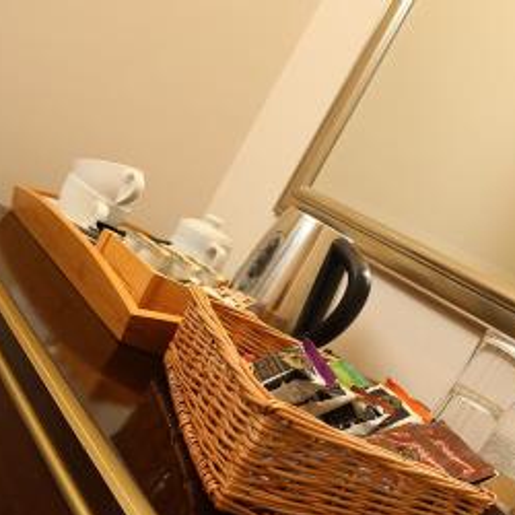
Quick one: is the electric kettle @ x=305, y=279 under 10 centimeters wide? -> no
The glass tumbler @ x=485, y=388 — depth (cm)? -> Roughly 101.0 centimeters from the viewpoint.
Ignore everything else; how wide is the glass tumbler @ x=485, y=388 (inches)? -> I'd put it at 2.5 inches.
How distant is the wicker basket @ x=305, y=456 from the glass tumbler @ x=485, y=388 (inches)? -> It's about 15.7 inches.
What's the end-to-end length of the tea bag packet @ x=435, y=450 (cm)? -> I make the tea bag packet @ x=435, y=450 about 10.4 centimeters.
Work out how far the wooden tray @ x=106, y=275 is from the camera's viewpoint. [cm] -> It's 99.0 centimeters away.
